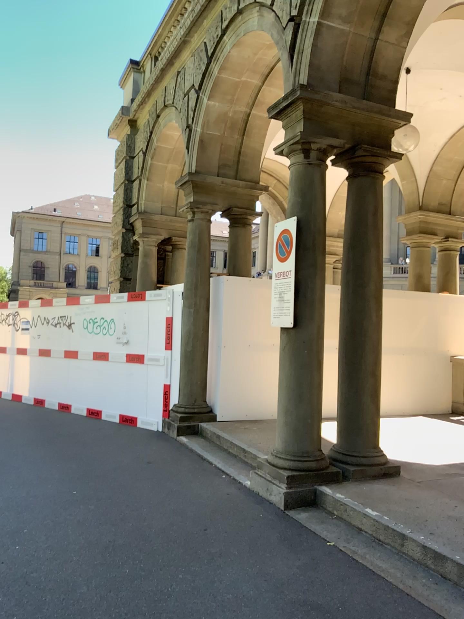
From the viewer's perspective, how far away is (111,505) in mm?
4406

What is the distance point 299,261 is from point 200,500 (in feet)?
7.59

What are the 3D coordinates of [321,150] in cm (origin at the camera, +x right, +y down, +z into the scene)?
(83, -147, 484)

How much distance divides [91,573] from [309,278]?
9.55 ft

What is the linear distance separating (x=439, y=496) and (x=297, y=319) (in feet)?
6.22

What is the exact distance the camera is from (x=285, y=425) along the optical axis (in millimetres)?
4809

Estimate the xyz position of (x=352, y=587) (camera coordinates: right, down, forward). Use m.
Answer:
(0.72, 1.67, 3.10)

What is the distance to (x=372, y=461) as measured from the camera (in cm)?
491

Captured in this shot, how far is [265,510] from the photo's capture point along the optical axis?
4.32m

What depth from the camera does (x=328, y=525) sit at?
159 inches

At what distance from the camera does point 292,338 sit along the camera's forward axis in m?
4.77

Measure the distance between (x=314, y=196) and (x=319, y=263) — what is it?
24.6 inches

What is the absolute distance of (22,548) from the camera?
355 centimetres

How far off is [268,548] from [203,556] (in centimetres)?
47

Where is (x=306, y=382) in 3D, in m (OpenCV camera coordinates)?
(0.68, 0.68, 4.72)

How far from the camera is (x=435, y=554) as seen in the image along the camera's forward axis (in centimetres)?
331

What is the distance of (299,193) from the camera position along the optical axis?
16.1 feet
